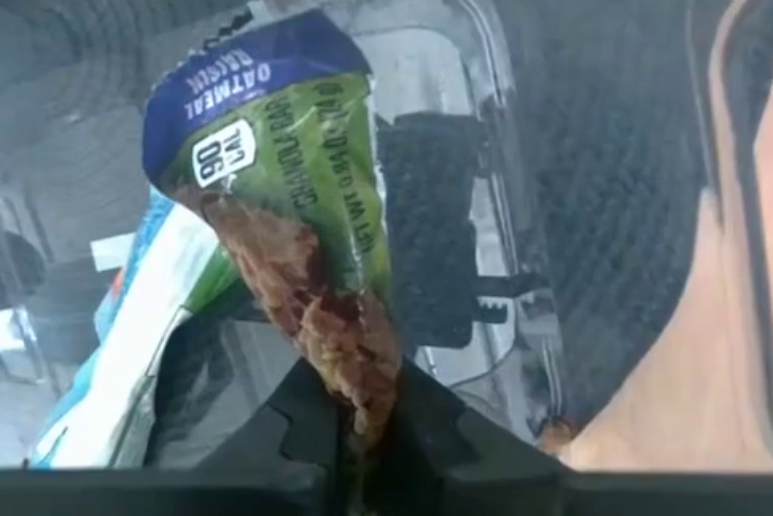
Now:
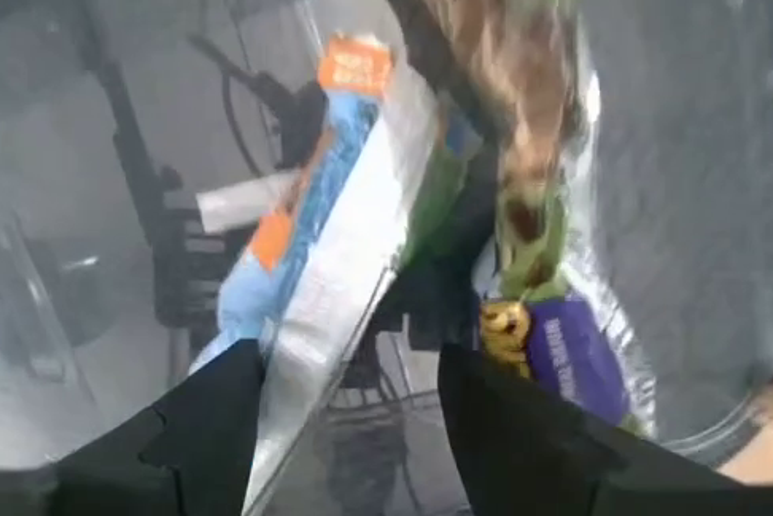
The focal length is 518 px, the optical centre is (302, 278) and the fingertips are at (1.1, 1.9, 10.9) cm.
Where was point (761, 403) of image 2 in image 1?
[544, 439]
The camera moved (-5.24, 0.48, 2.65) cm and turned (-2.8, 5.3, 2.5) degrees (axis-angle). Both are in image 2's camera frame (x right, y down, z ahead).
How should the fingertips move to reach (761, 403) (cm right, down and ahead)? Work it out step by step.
In image 1: (544, 439)
Lens distortion: small
With the camera's turn undone = (544, 439) rotated by (2.8, -5.3, -2.5) degrees = (491, 397)
Parallax in x = 491 - 761 = -270 px
Pixels from centre = 491 - 302 = 189 px
Depth = (focal length * move right - pixels from centre * move ahead) / parallax = (518 * (-5.24) - 189 * 2.65) / (-270) = (-2714.32 - 500.85) / (-270) = -3215.17 / (-270) = 11.9 cm
Right of the camera ~ 10.7 cm
Down from the camera ~ 2.9 cm
From the fingertips = (right, down, depth) - fingertips = (10.7, 2.9, 11.9) - (1.1, 1.9, 10.9) = (9.6, 1.0, 1.0) cm
If I closed now, would that point be between the fingertips? no
